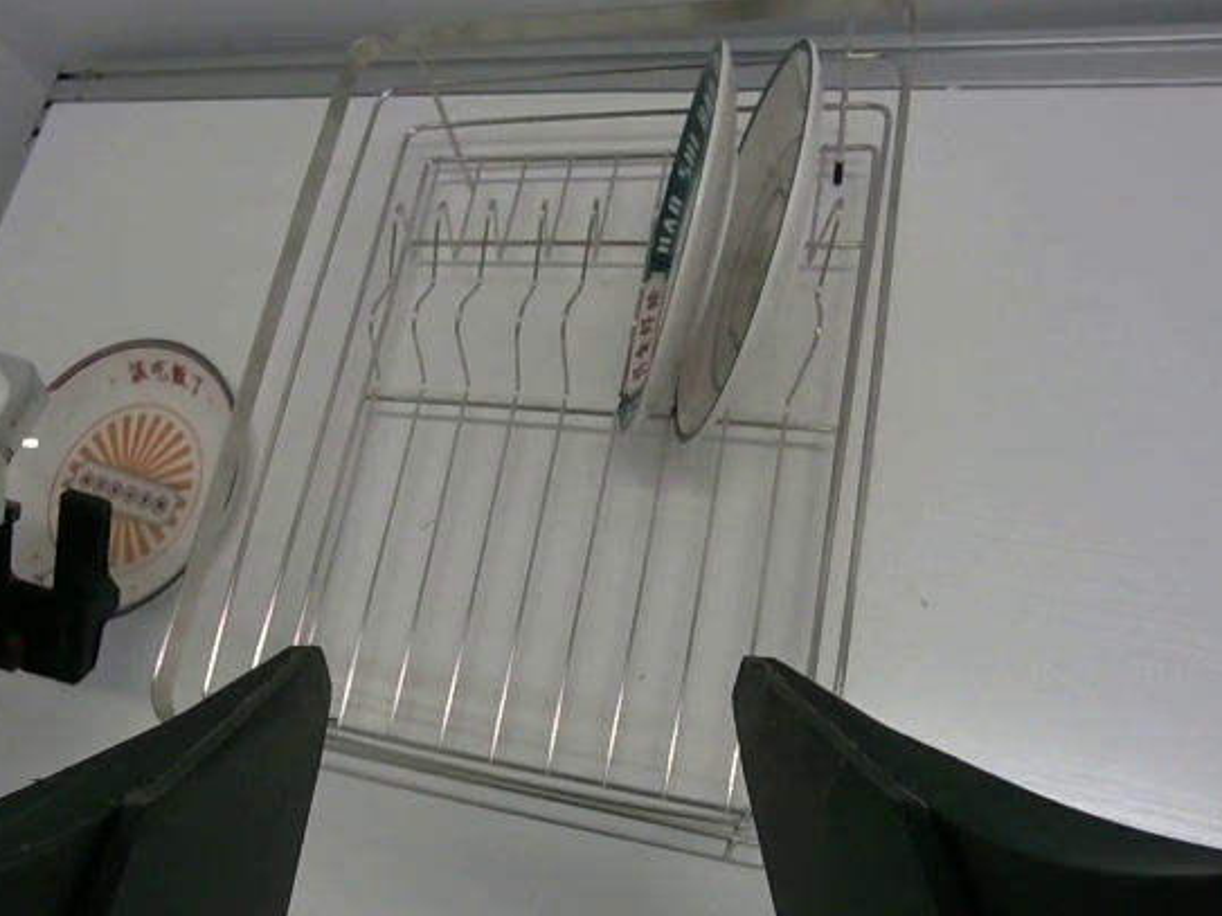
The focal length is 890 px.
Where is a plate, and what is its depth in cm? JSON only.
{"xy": [761, 262], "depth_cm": 34.0}
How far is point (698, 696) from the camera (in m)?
0.450
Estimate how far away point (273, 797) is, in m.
0.120
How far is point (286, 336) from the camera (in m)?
0.597
